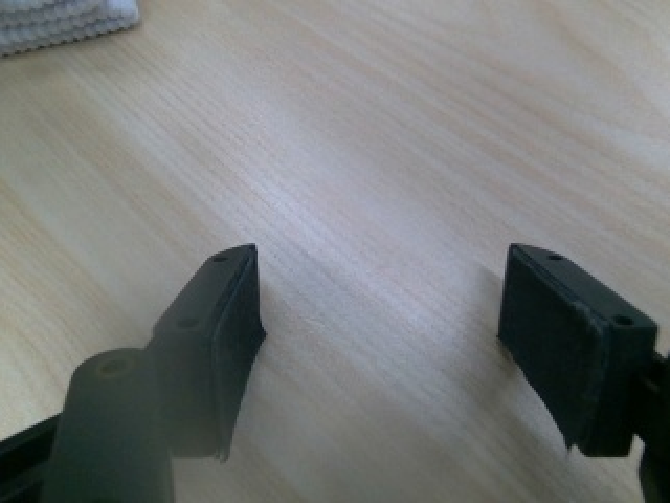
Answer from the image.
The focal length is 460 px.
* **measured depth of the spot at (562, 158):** 12.1 cm
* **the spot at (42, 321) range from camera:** 11.1 cm
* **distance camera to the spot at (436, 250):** 11.4 cm
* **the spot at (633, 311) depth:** 6.7 cm
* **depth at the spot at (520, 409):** 10.2 cm
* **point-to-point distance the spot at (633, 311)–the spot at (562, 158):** 6.6 cm
